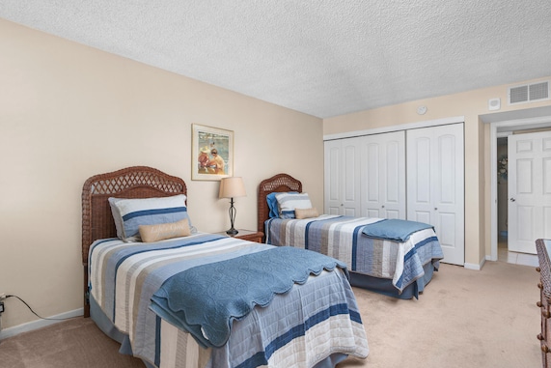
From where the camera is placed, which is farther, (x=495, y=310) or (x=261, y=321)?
(x=495, y=310)

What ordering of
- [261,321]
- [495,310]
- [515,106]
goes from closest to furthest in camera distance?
[261,321] → [495,310] → [515,106]

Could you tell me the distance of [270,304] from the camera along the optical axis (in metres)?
1.43

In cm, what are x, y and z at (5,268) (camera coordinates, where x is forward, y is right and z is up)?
(228, -214, -66)

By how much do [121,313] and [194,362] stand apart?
89 cm

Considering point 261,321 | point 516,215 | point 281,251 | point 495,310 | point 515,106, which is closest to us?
point 261,321

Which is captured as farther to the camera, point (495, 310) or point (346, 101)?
point (346, 101)

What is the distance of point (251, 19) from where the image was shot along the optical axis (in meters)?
2.29

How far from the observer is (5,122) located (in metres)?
2.28

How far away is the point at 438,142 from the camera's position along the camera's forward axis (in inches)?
169

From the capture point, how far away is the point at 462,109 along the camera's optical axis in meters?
4.09

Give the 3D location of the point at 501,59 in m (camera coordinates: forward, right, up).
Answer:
(3.00, 2.38, 1.31)

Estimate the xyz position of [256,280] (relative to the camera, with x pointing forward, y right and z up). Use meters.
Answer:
(1.50, -0.10, -0.50)

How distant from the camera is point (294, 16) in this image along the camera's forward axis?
2.24 metres

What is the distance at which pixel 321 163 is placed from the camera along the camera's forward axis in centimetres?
558

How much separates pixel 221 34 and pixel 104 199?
188 cm

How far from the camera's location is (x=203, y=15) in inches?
88.0

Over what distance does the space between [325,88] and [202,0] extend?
220 centimetres

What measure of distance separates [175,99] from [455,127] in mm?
3879

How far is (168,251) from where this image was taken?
2125 millimetres

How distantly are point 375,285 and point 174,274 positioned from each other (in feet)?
7.72

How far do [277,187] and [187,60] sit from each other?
230 centimetres

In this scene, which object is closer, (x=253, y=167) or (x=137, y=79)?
(x=137, y=79)
